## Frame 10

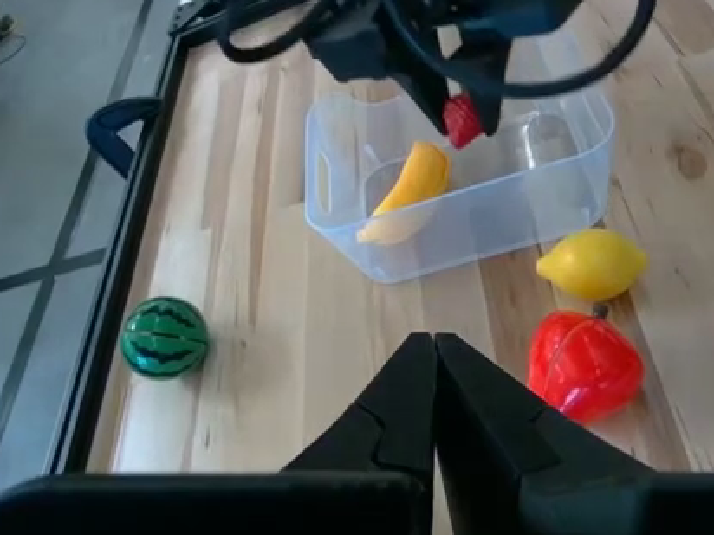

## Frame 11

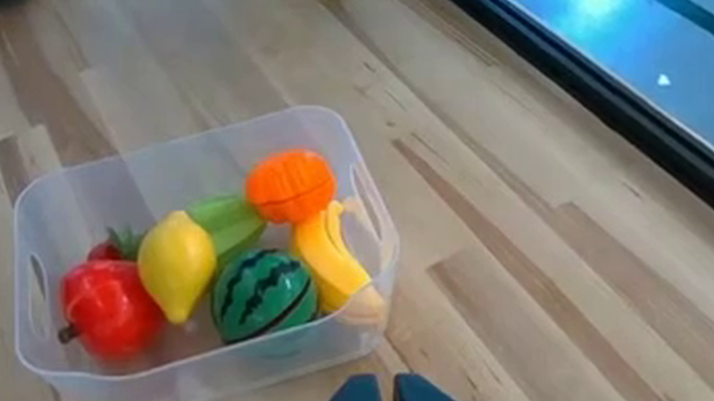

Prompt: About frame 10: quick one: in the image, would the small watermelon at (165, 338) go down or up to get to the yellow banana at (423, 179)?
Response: up

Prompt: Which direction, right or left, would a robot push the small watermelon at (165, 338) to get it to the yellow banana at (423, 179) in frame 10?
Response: right

